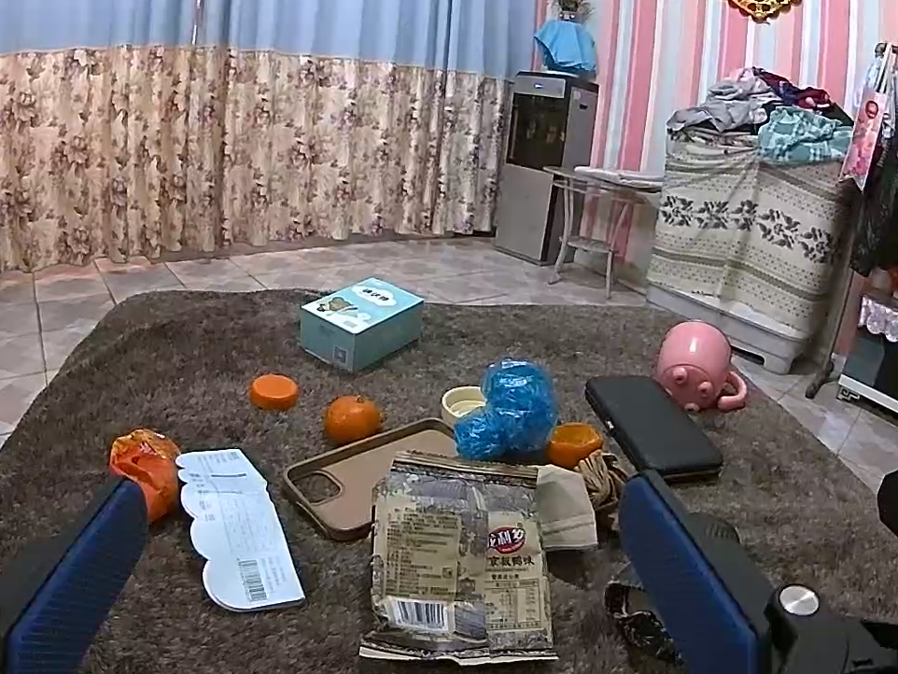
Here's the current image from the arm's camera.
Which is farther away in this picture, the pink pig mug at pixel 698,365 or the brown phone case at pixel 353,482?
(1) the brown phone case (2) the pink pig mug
(2)
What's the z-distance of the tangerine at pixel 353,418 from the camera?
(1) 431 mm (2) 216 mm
(1)
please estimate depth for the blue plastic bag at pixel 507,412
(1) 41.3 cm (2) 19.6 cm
(1)
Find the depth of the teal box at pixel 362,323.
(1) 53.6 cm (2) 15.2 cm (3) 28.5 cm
(1)
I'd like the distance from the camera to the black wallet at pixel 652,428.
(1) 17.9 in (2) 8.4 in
(1)
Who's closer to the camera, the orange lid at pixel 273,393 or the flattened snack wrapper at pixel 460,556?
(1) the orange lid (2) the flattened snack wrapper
(2)
